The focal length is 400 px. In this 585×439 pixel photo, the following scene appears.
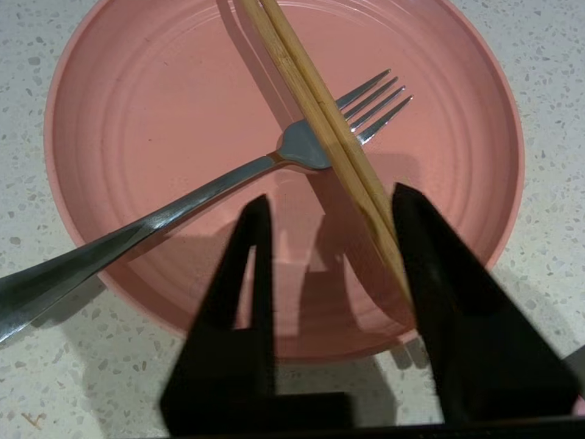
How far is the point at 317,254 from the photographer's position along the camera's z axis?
0.17m

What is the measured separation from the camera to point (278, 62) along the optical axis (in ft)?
0.55

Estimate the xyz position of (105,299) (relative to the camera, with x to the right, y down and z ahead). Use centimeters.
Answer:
(-7.4, 3.2, 15.7)

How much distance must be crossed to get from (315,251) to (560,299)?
12.2cm

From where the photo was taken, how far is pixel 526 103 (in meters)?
0.22

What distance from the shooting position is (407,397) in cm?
15.9

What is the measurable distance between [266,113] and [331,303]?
0.09m

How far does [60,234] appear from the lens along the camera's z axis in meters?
0.16

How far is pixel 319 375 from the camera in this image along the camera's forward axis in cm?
15.9

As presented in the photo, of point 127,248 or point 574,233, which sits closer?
point 127,248

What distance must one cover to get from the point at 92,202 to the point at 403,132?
14.0 centimetres

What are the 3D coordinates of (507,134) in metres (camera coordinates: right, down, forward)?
(0.099, -0.039, 0.179)

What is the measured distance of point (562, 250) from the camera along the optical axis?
19.2 centimetres

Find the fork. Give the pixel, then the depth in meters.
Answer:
(208,188), 0.162 meters

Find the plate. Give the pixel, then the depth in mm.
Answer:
(159, 121), 181 mm

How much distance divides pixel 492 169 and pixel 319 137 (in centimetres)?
8.3

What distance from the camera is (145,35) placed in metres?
0.19
